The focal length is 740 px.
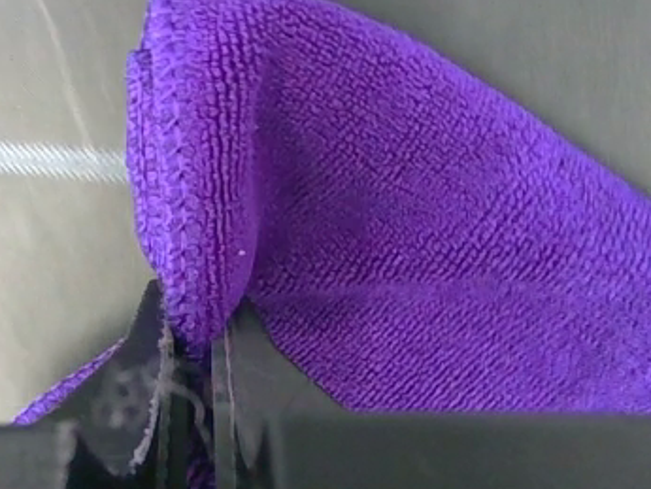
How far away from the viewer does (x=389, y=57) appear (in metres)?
0.13

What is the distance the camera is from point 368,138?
0.13 m

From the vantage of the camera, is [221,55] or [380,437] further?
[221,55]

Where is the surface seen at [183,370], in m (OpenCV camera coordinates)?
(-0.020, 0.018, 0.106)

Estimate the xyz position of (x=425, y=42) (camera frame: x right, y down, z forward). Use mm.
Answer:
(18, -37, 138)

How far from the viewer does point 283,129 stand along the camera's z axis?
0.13 metres

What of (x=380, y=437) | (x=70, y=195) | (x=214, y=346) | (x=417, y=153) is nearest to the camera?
(x=380, y=437)

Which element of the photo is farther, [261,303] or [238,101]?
[261,303]

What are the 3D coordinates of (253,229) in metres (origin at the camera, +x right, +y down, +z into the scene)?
(-0.012, -0.003, 0.123)

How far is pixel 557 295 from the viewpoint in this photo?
0.469 feet

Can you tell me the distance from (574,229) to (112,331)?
101mm

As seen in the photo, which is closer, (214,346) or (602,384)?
(214,346)

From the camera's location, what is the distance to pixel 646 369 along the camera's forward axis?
0.14m

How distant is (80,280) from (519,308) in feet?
0.31

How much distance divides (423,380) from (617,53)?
0.07 m

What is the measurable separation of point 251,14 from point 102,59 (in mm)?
43

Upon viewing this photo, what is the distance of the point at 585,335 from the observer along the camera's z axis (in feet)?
0.47

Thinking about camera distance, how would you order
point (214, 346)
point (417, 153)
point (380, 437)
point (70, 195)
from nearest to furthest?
point (380, 437), point (214, 346), point (417, 153), point (70, 195)

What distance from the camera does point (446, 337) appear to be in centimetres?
14.5

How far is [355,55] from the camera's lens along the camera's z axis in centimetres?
12.9

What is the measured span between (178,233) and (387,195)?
1.66 inches

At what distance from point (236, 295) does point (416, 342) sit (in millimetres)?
41

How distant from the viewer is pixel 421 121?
0.13 metres
